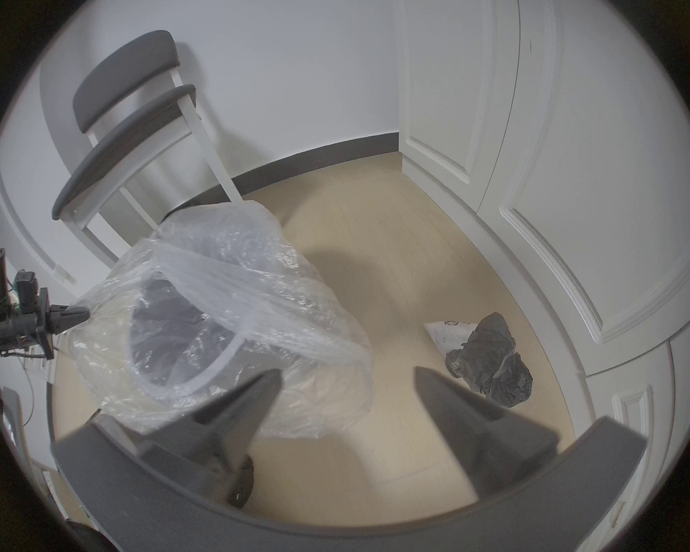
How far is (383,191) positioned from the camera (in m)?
0.588

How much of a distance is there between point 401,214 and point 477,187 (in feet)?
0.739

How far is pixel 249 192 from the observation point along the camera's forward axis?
73.2 centimetres

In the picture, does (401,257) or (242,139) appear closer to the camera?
(401,257)

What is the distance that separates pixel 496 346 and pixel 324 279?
0.346 metres

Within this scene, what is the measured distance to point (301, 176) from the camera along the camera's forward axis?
0.738 m

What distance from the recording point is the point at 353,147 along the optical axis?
718mm

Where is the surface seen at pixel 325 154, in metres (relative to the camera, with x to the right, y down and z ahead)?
(-0.085, -0.531, 0.716)

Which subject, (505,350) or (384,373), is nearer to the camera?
(505,350)

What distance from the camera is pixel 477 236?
390mm

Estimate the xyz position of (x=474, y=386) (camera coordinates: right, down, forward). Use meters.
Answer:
(0.160, 0.135, 0.179)

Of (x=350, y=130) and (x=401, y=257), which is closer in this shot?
(x=401, y=257)

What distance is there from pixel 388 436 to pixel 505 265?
407 millimetres

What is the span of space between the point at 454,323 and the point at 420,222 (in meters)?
0.307

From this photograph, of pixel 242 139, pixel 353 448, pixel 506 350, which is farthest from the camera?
pixel 242 139

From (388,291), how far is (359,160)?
67.2 centimetres

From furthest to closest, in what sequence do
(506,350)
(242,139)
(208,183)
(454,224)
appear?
1. (208,183)
2. (242,139)
3. (454,224)
4. (506,350)

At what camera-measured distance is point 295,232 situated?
0.529 m

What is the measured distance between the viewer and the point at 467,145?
0.298 meters

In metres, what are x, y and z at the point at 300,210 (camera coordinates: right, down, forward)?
(-0.148, -0.224, 0.591)

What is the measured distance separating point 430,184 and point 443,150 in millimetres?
136

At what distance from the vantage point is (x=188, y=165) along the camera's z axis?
1.773 ft

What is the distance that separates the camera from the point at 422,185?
1.809ft
